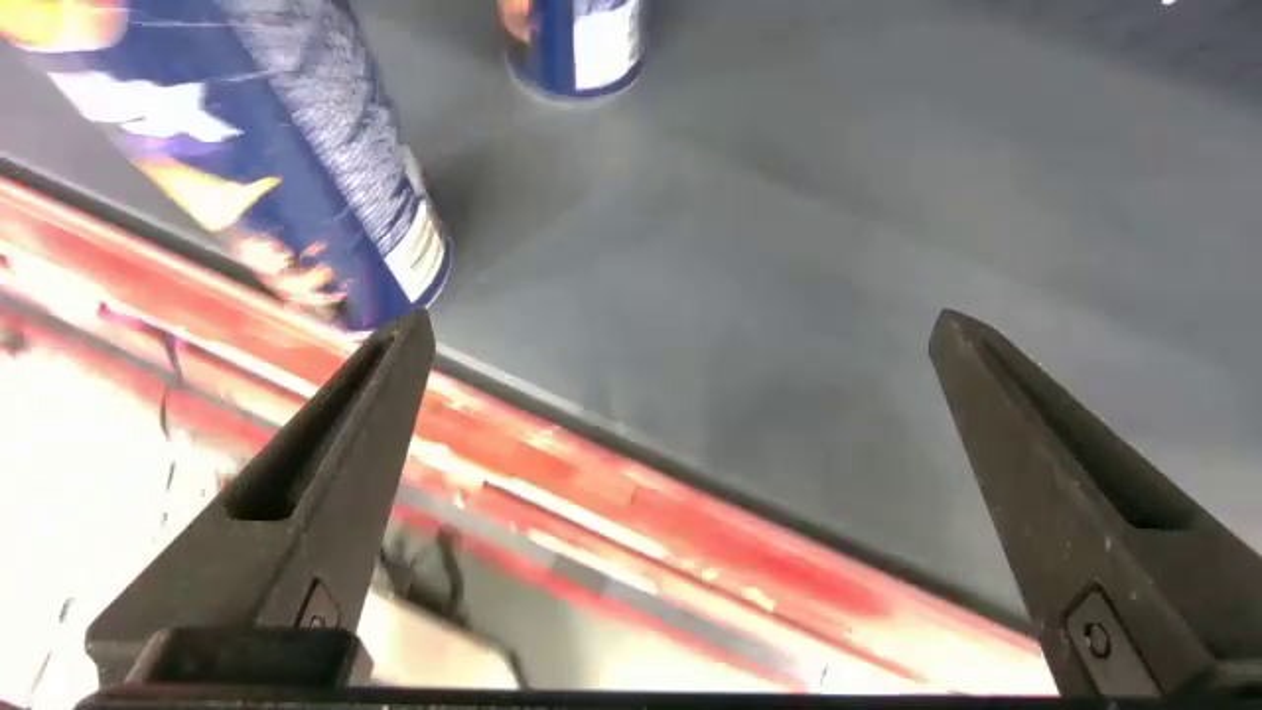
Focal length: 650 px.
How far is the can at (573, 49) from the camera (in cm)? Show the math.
Physical span ≈ 6.1 cm
Edges: (509, 49), (641, 49)
Span in the image = 641 - 509 = 132 px
Depth = focal length * physical span / span in the image = 650 * 6.1 / 132 = 30.0 cm
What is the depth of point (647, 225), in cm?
29.2
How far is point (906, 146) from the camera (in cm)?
32.5
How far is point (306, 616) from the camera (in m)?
0.079
